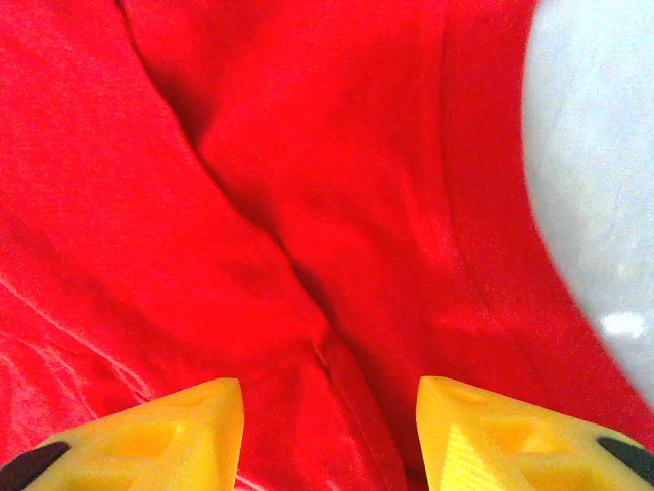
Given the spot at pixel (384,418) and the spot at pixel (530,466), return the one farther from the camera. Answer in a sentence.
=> For the spot at pixel (384,418) versus the spot at pixel (530,466), the deeper object is the spot at pixel (384,418).
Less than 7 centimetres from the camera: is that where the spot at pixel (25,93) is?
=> No
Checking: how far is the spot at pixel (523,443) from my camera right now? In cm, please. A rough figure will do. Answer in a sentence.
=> The spot at pixel (523,443) lies at roughly 7 centimetres from the camera.
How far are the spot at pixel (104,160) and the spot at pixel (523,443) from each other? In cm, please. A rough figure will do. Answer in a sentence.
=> The vector from the spot at pixel (104,160) to the spot at pixel (523,443) has a length of 15 centimetres.
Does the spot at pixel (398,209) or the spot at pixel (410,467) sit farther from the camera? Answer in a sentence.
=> As for the spot at pixel (398,209) and the spot at pixel (410,467), the farther away is the spot at pixel (410,467).
